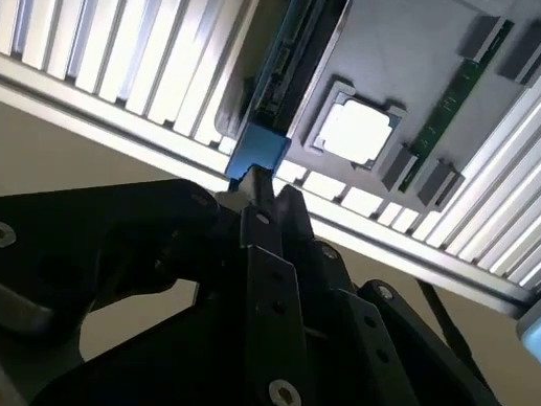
Pixel (x=119, y=129) has a depth from the camera of 13.5in.
Measured from the camera, pixel (x=357, y=133) is 12.6in away.
The estimated depth of pixel (x=485, y=109) from the camera is 12.9in.
In camera coordinates, pixel (x=370, y=135) has a depth of 12.7in.
Straight-line distance, pixel (x=481, y=182) to pixel (x=370, y=135): 4.8in.
